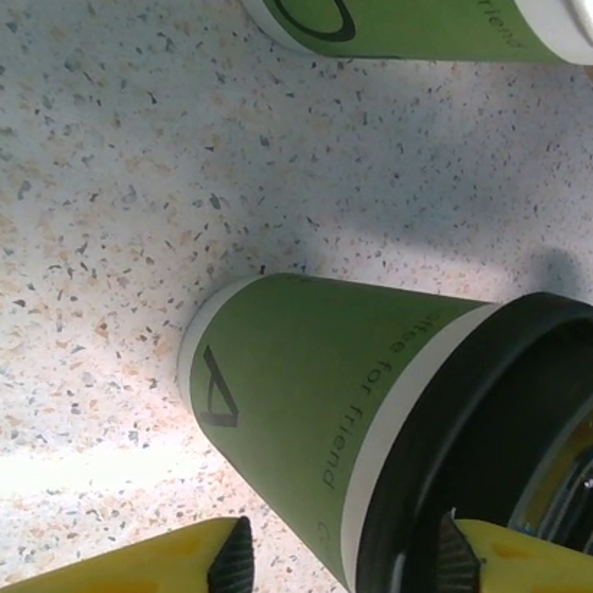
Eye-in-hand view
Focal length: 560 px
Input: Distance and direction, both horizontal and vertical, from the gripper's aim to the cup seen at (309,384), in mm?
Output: left 8, then up 7
